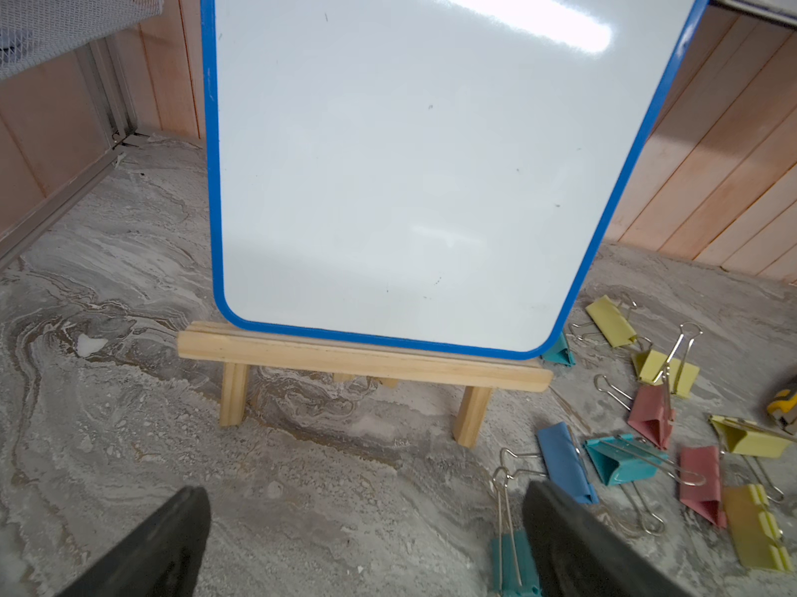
[request] How would the gripper need to translate, in its own coordinates, for its tips to touch the loose teal clip at (509, 563) (inches)?
[reply] 3.4 in right, 5.2 in down, 2.0 in forward.
